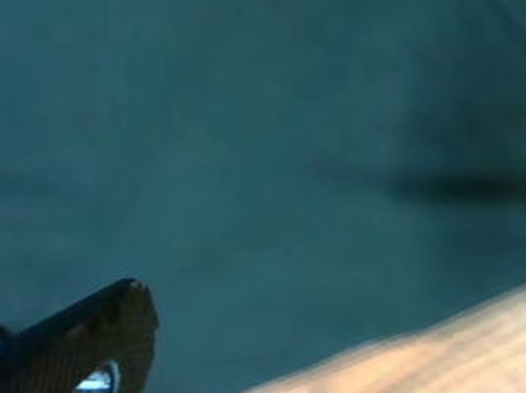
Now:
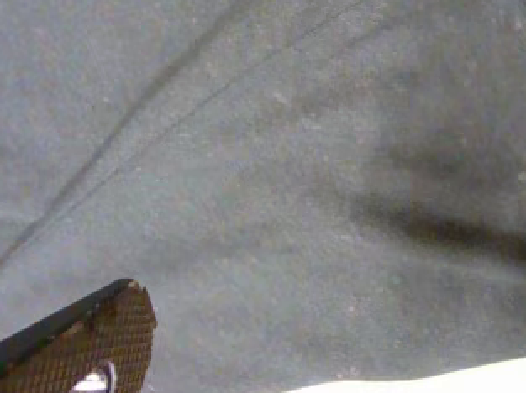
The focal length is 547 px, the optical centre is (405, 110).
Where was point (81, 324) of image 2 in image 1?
on the gripper
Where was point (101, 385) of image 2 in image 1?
on the gripper
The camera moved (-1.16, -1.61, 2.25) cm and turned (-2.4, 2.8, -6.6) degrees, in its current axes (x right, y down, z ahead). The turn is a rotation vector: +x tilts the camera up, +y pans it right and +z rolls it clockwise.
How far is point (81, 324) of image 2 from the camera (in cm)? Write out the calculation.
Same point in image 1: it moves with the camera, so can't triangulate
Estimated depth ≈ 7.5 cm
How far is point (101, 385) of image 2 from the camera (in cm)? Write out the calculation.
Same point in image 1: it moves with the camera, so can't triangulate
Estimated depth ≈ 8.1 cm
